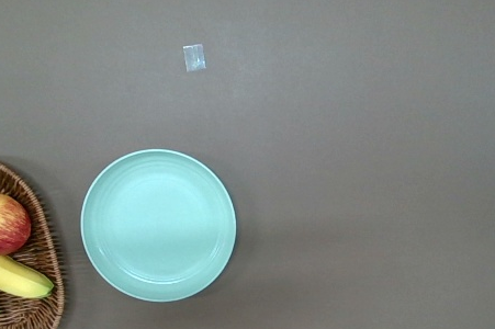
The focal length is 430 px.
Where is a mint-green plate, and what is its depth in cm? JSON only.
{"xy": [157, 213], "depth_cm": 55.9}
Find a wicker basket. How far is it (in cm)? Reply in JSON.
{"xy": [25, 322], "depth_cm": 58.4}
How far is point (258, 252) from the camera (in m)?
0.572
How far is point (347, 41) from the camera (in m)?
0.520
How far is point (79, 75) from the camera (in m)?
0.529
